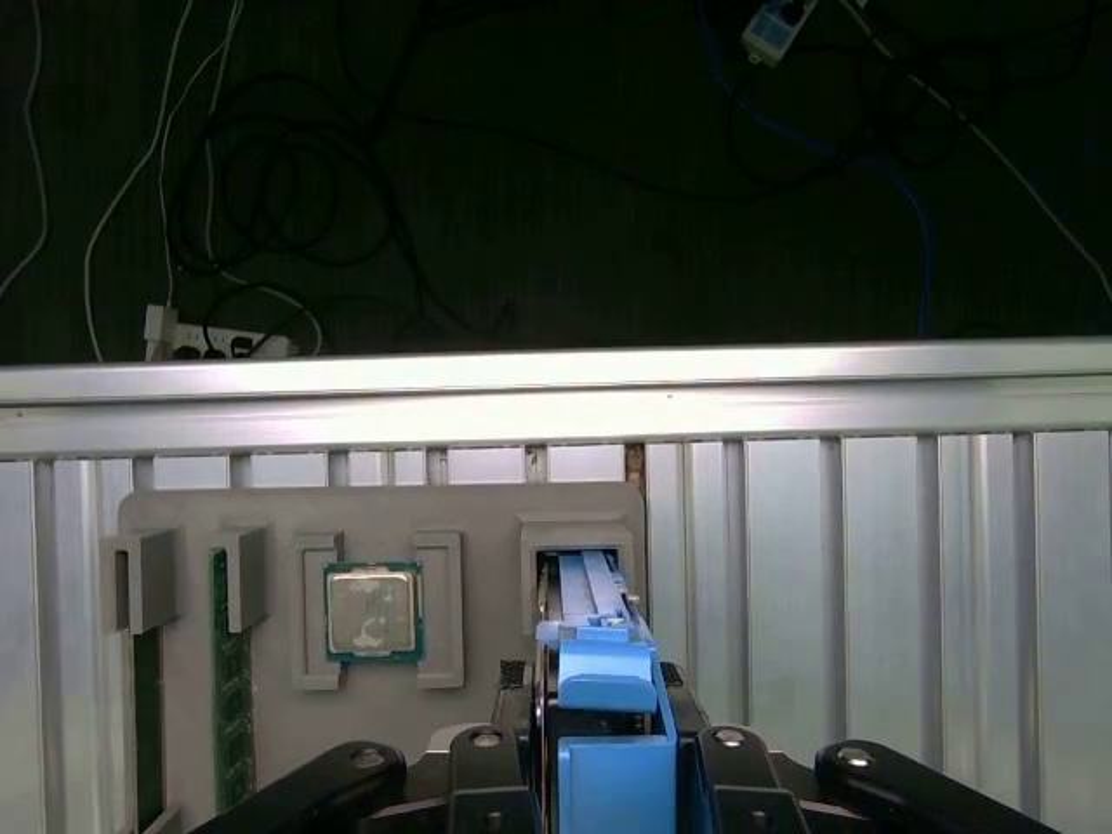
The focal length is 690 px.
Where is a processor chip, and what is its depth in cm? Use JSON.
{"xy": [374, 612], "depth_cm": 25.6}
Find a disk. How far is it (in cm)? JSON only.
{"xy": [586, 589], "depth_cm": 19.2}
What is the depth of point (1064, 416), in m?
0.279
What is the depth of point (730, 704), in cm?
27.9
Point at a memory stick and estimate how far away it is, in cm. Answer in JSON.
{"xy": [223, 687], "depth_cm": 24.7}
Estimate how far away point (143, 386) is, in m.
0.275
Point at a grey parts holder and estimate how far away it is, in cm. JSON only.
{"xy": [471, 511], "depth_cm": 26.9}
